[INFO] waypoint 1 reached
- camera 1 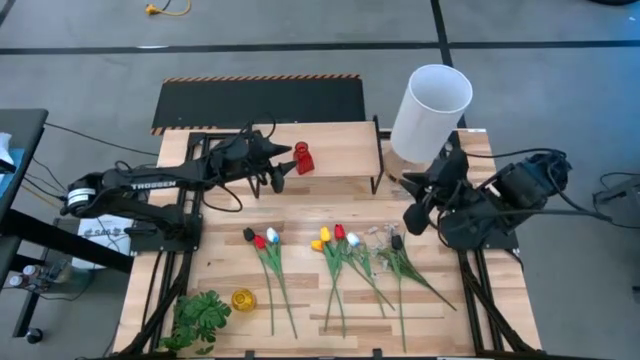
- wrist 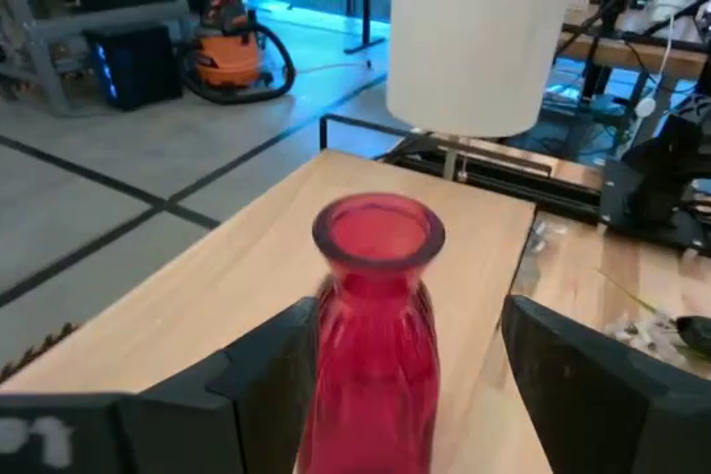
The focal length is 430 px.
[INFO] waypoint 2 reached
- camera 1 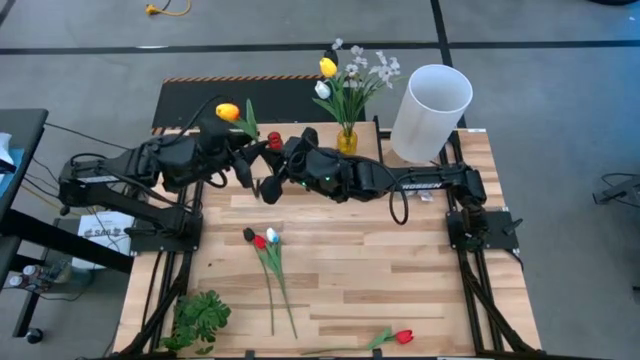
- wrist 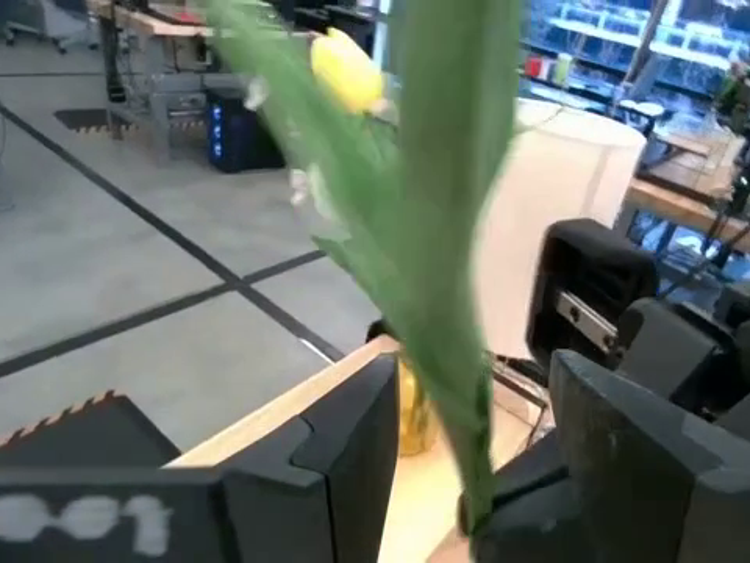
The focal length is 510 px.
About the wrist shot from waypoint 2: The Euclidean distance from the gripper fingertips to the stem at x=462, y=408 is 2.0 centimeters.
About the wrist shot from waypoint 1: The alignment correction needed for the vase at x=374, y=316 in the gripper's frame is 1.1 centimeters to the left and 0.6 centimeters down.
